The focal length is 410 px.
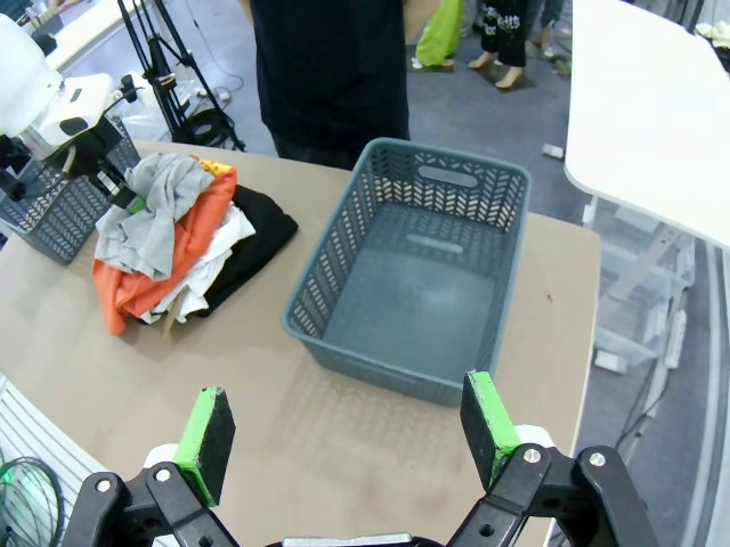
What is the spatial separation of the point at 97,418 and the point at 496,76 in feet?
8.27

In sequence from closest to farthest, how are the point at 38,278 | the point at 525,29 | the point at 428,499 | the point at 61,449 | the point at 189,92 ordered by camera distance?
the point at 428,499 < the point at 61,449 < the point at 38,278 < the point at 525,29 < the point at 189,92

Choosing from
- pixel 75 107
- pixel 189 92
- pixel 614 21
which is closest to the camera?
pixel 75 107

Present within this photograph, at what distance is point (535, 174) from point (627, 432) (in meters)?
1.21

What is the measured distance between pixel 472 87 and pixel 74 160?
2273mm

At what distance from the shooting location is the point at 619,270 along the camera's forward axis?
1.41m

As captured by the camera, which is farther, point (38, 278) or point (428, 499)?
point (38, 278)

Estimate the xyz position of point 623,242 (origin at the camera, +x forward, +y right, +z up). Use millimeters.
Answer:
(1531, 1087, 174)

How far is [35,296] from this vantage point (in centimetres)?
63.5

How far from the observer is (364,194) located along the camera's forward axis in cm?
56.4

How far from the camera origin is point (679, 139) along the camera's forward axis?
70.1cm

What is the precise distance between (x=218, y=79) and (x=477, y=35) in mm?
1806

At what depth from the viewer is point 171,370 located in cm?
54.1

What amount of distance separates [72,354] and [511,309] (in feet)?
2.27

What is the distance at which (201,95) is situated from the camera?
2264mm

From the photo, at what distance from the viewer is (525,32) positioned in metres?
1.92

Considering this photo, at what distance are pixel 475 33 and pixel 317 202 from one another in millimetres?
2592

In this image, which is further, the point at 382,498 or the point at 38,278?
the point at 38,278

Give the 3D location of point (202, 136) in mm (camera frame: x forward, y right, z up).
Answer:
(2123, -921, 826)

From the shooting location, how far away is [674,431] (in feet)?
3.84

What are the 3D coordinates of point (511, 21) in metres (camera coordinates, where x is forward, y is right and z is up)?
(1.867, 0.793, 1.434)

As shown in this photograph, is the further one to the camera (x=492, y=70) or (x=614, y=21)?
(x=492, y=70)

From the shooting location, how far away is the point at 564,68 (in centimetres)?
220.7
